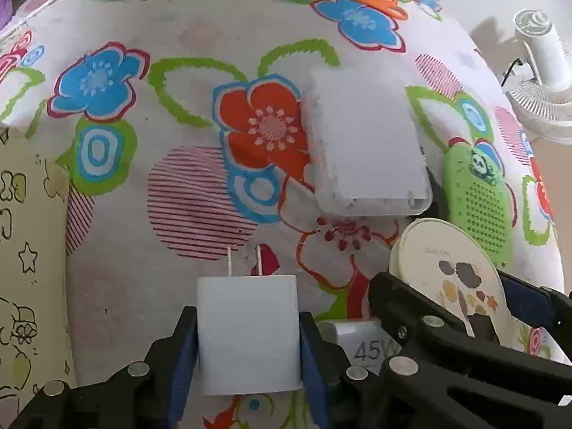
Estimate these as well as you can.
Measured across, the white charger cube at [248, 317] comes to 3.7 cm.
